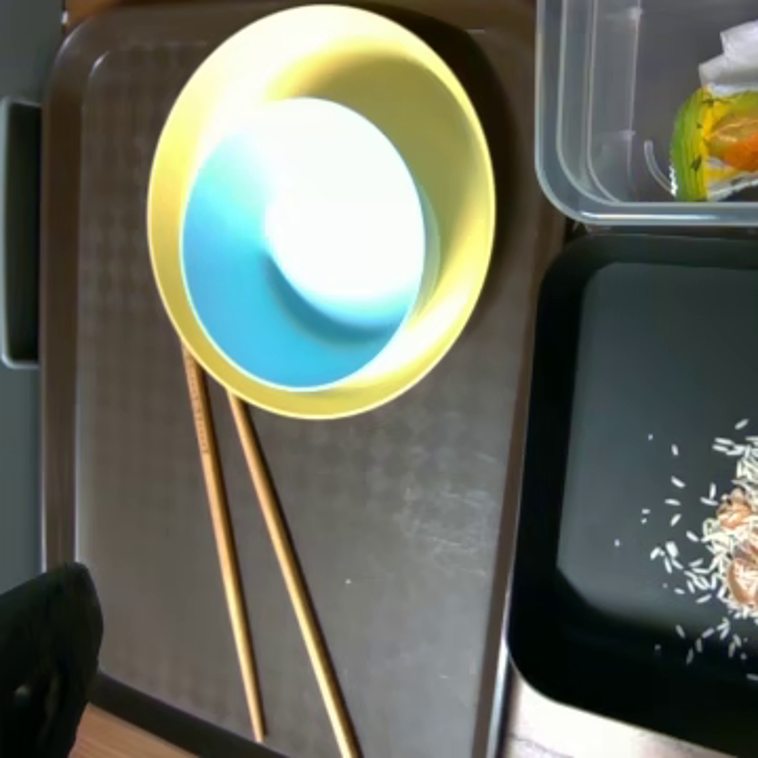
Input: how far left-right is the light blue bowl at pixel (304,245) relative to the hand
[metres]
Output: 0.062 m left
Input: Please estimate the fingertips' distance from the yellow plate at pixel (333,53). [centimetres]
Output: ~28.5 cm
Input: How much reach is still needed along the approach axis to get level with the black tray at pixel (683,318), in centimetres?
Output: ~18.7 cm
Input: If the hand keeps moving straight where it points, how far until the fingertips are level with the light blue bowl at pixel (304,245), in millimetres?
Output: ~260 mm
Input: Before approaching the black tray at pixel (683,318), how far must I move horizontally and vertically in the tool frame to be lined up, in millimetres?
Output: 101 mm right / 21 mm down
